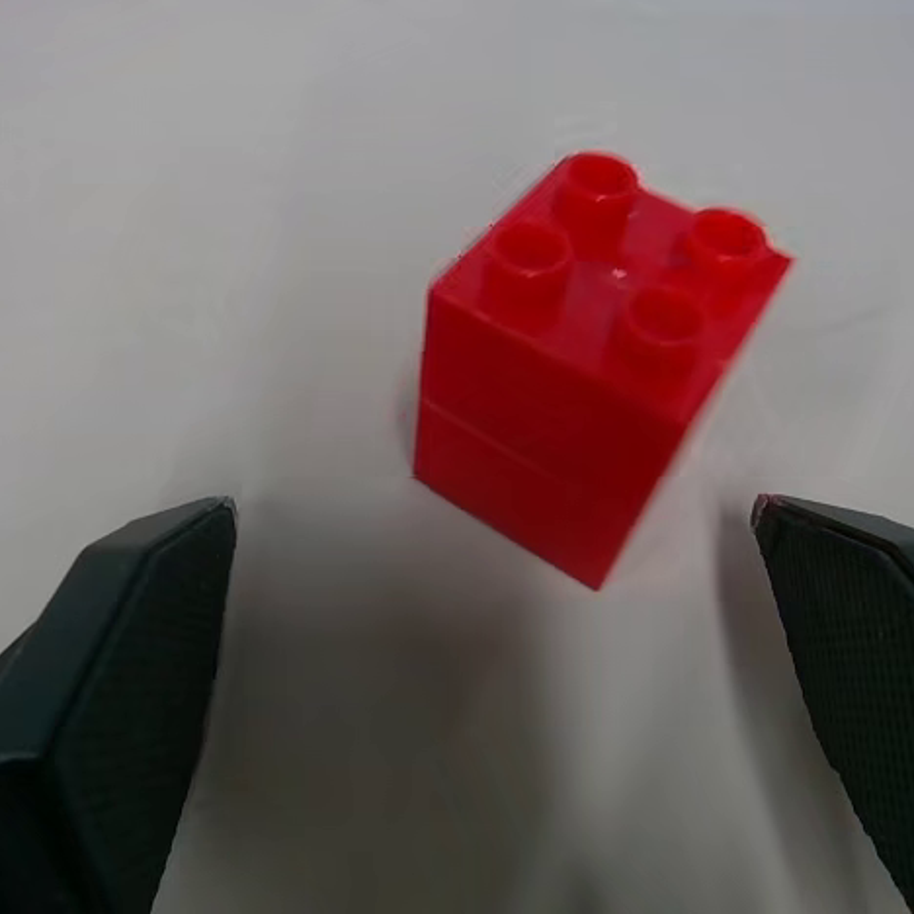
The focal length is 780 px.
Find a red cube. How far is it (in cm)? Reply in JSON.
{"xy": [582, 329], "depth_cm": 7.9}
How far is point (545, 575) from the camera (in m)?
0.102
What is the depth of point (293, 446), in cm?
11.0
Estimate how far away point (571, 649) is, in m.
0.097
